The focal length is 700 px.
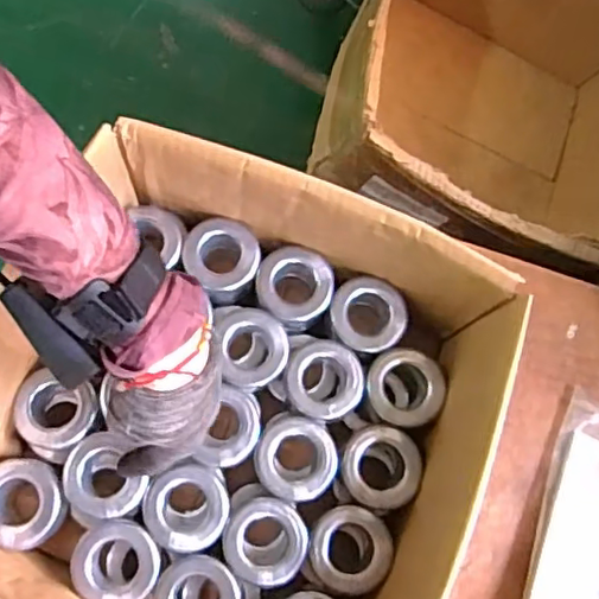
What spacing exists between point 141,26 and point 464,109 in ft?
2.913

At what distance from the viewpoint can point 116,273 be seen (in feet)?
1.163

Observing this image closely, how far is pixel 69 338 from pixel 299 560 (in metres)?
0.247

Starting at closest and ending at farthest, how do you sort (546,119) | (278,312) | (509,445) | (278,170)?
(278,170), (278,312), (509,445), (546,119)

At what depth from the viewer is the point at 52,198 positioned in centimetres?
32.6

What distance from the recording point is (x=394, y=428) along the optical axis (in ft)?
1.781

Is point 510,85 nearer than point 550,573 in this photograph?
No

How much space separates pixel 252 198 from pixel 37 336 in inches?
7.83

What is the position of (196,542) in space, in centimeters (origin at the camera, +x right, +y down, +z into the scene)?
(-7.6, 17.7, 51.0)

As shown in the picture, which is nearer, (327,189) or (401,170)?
(327,189)

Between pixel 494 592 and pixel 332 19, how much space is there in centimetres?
119.2

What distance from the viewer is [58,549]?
561mm

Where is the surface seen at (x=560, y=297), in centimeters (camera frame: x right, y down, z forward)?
(23.9, -0.3, 66.4)

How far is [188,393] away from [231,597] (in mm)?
190

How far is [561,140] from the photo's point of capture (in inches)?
35.57

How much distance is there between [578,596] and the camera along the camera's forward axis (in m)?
0.578

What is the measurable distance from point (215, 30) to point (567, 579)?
1.262 metres

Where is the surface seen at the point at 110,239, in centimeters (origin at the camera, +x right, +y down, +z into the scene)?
(-9.6, -3.1, 35.0)

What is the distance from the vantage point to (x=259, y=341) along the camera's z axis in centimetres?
58.1

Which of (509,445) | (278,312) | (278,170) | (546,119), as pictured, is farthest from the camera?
(546,119)

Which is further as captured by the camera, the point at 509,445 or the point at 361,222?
the point at 509,445

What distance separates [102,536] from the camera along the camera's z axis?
19.66 inches

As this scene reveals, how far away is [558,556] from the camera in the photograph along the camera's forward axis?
59.1 cm
